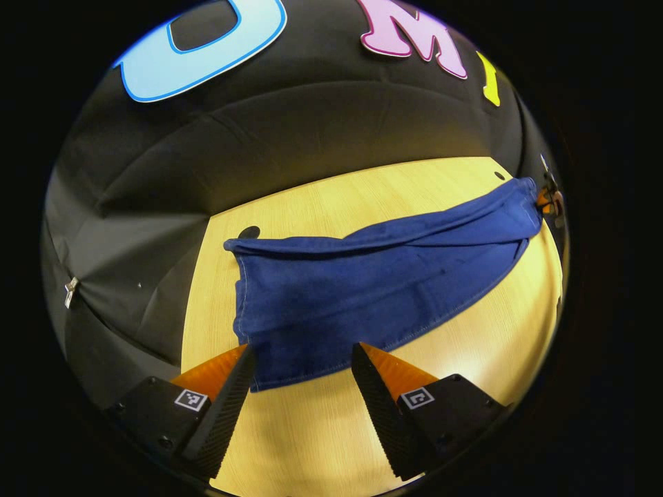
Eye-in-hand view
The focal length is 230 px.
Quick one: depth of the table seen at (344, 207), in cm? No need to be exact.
46 cm
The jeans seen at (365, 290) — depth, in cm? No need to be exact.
31 cm
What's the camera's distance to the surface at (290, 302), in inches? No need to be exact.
12 in
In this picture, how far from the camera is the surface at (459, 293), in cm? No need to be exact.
28 cm
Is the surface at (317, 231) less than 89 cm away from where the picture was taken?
yep
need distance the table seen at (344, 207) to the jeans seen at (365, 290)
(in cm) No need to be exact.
22 cm
